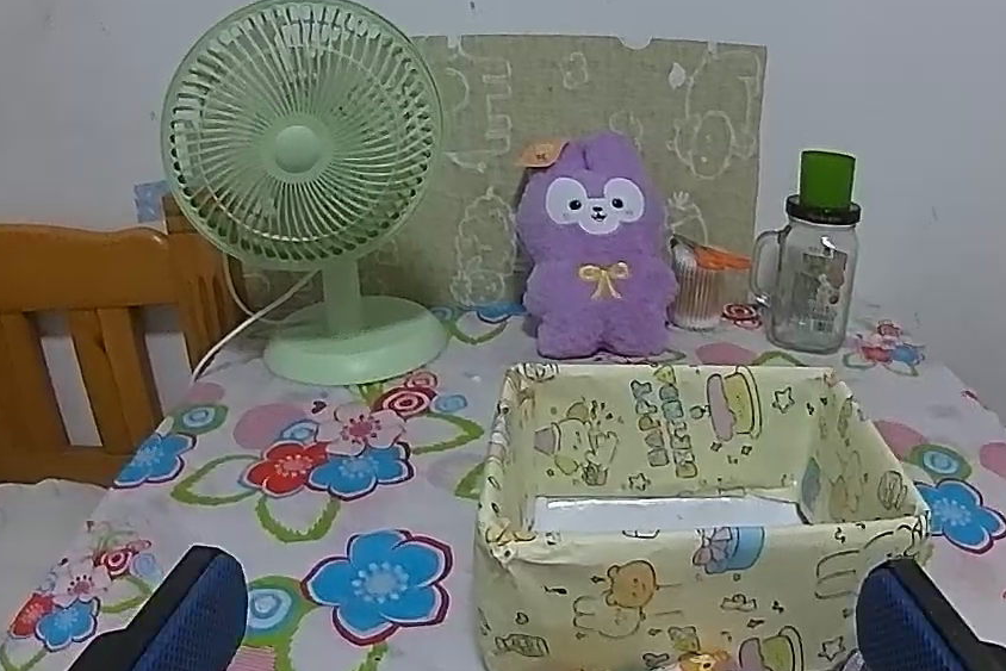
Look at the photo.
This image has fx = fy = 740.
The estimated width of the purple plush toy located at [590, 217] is 5.0 in.
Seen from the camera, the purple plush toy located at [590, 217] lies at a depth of 25.9 in.
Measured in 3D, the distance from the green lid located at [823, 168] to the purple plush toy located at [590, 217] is 8.6 in.
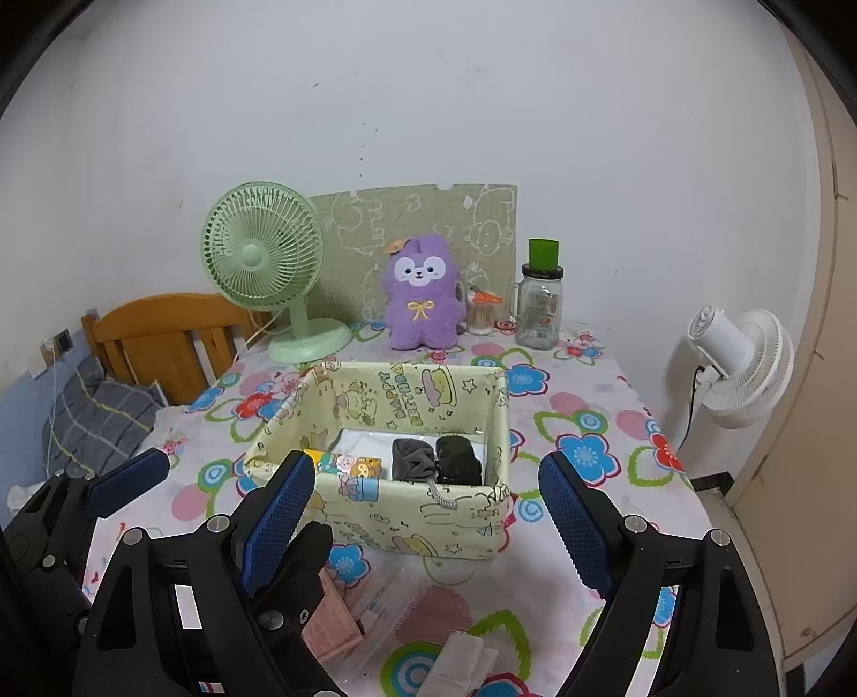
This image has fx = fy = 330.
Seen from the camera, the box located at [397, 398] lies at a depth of 13.4 in.
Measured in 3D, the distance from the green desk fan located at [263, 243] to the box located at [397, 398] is 12.2 in.
